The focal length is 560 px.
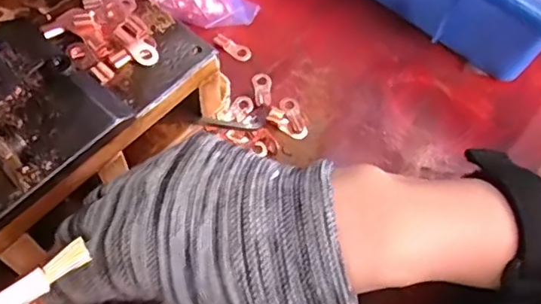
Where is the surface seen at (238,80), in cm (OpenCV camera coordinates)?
(-2.0, -4.5, 35.0)

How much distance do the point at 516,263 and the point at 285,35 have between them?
211mm

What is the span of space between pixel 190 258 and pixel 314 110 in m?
0.171

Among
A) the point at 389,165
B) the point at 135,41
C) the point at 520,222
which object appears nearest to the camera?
the point at 520,222

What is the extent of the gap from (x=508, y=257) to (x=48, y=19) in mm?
240

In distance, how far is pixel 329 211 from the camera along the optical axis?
202 mm

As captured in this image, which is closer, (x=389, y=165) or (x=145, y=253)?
(x=145, y=253)

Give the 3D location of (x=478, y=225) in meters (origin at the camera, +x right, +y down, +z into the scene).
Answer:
(0.081, 0.029, 0.220)

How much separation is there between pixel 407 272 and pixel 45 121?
0.165 metres

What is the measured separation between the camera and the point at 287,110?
0.342 metres

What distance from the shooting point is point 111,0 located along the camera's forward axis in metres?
0.292

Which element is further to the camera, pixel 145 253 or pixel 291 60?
pixel 291 60

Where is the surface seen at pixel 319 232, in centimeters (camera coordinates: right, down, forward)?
(1.7, 2.9, 19.9)

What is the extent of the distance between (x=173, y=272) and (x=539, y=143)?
252 millimetres

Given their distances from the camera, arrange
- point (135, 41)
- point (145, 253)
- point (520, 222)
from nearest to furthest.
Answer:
1. point (145, 253)
2. point (520, 222)
3. point (135, 41)

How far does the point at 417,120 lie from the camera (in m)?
0.343

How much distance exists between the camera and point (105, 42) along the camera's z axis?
0.910ft

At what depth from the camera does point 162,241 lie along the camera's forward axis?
0.635 feet

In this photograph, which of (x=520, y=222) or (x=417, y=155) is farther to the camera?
(x=417, y=155)

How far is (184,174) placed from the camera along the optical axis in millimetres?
214

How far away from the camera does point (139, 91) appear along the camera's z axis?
271 mm

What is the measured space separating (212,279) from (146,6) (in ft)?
0.532

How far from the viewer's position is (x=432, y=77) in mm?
357
